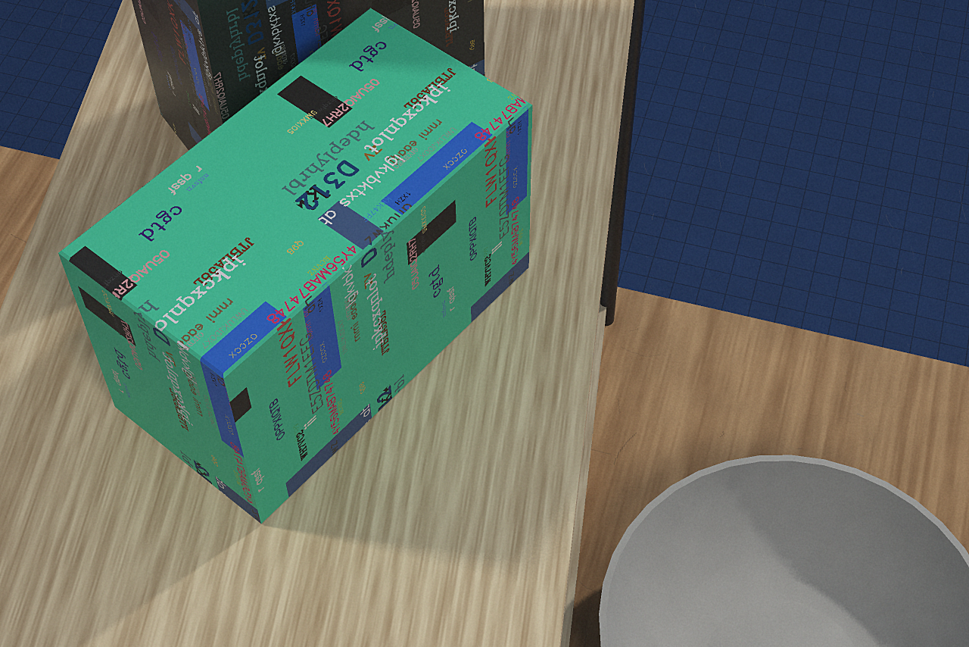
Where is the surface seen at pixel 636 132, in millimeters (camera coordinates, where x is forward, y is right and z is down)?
(1946, 190, -238)

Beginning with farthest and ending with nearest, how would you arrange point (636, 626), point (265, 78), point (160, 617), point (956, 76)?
point (956, 76), point (636, 626), point (265, 78), point (160, 617)

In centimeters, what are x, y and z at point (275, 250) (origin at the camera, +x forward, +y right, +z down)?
(40.8, -5.5, -1.9)

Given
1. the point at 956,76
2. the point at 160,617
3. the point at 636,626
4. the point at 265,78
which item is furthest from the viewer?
the point at 956,76

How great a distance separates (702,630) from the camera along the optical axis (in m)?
0.67

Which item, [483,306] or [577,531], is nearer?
[483,306]

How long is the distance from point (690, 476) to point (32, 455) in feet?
0.99

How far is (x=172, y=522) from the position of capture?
447 millimetres

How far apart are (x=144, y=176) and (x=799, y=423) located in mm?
350

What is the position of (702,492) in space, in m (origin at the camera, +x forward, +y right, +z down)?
(0.668, 0.094, 0.072)

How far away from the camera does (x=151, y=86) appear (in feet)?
1.80

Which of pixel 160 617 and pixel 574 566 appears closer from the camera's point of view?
pixel 160 617

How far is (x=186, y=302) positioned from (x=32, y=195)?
0.46m

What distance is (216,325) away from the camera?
0.39m

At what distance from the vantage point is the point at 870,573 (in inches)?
26.42

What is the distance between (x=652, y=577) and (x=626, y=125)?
0.19m

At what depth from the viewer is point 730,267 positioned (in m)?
1.82

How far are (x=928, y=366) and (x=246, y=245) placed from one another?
1.456 feet

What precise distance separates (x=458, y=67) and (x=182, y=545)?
15.8cm

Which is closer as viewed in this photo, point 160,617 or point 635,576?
point 160,617

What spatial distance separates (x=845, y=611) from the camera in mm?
672

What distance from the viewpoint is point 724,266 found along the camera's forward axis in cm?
182.0

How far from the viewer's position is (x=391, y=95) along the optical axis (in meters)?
0.44
